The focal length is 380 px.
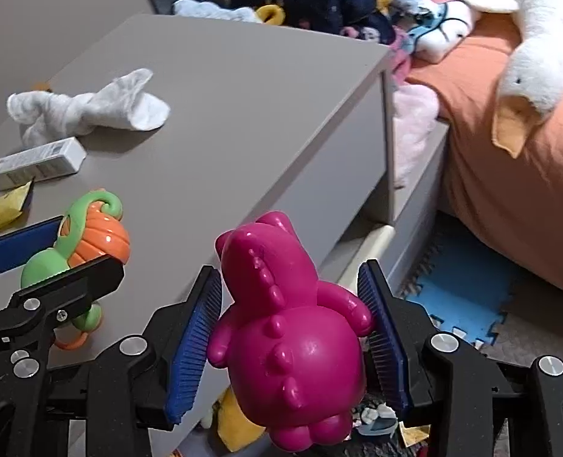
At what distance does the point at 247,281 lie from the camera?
0.097 metres

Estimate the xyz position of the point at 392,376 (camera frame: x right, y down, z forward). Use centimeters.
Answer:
(2.5, 3.5, 7.9)

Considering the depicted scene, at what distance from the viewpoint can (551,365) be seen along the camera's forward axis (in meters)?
0.065

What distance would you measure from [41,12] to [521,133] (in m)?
0.848

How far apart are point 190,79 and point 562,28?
789 mm

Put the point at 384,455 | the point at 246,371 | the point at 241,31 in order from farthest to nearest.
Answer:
the point at 384,455 > the point at 241,31 > the point at 246,371

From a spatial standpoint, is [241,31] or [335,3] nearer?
[241,31]

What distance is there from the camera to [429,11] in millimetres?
675

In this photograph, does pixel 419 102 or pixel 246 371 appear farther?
pixel 419 102

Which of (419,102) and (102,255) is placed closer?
(102,255)

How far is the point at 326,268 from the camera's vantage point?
572mm

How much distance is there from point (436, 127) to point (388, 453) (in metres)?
0.719

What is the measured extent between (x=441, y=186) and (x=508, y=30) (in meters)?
0.443

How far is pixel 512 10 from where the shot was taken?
2.144 ft

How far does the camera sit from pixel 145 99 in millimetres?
341

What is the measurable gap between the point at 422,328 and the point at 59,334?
0.149 meters

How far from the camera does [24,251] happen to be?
0.159 meters

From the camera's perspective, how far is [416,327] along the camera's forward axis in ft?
0.286

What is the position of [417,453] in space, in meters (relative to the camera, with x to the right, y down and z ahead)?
(0.300, 0.522, 0.697)

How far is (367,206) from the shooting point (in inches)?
22.00

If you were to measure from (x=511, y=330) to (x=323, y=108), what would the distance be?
836 mm

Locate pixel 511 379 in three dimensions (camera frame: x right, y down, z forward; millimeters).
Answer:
(53, 37, 71)

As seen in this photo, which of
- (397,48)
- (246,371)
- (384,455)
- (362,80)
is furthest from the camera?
(384,455)
